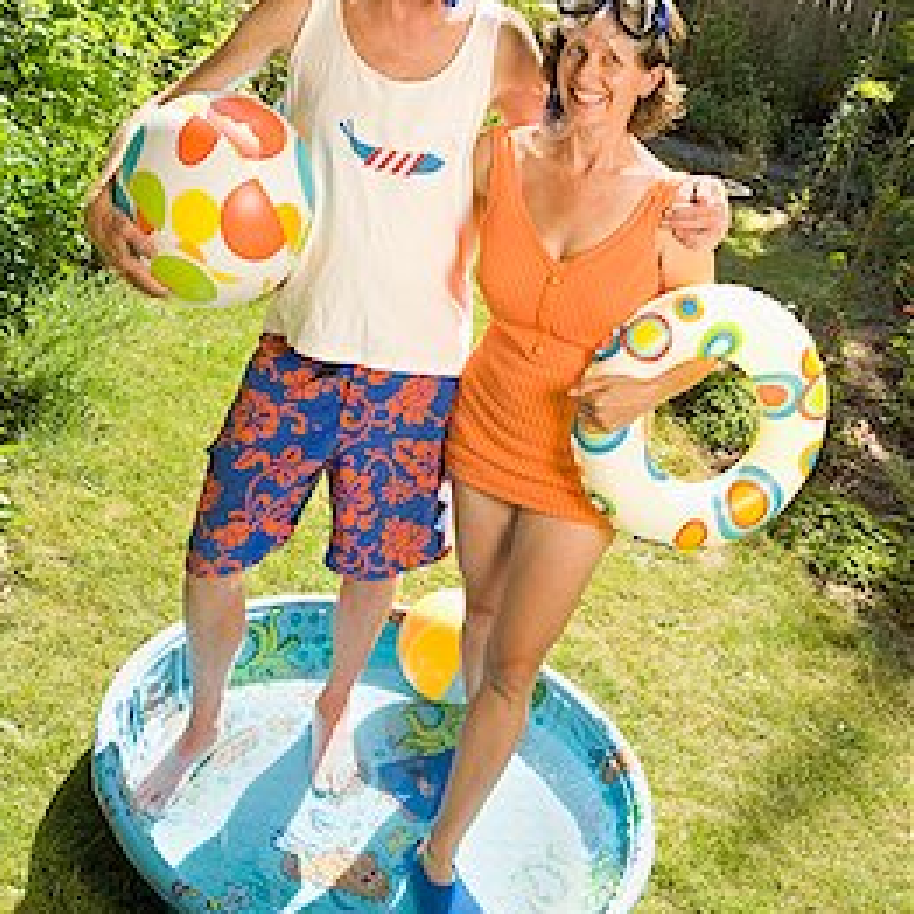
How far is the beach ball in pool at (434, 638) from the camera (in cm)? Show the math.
Opposite edges: (440, 589), (431, 702)
Actual size ≈ 25.9 cm
Size in pixels = √((440 - 431)² + (702 - 589)²) = 113 px
Focal length ≈ 1320 px
Distance from the camera = focal length · actual size / size in pixels = 1320 · 25.9 / 113 = 302.5 cm
